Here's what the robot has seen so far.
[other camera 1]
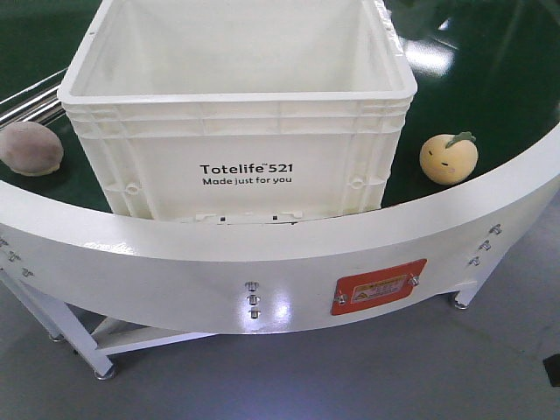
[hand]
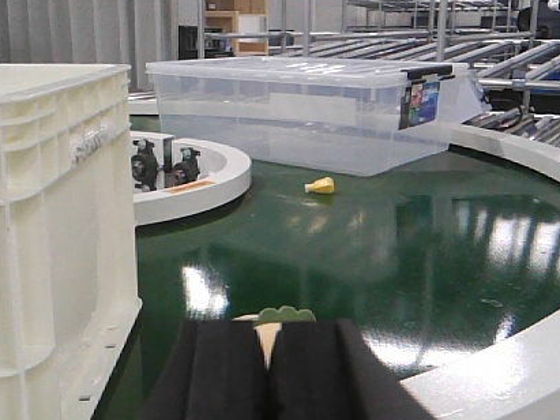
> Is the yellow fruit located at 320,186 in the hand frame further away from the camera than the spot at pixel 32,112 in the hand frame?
yes
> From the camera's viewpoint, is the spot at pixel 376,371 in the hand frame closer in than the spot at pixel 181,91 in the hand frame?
yes
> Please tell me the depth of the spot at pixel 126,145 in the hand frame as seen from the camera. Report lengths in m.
about 0.556 m
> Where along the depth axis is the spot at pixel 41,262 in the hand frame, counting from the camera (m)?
about 0.353 m
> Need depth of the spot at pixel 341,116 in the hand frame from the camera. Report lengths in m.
about 1.181 m
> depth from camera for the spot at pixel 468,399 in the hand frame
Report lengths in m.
about 0.367 m
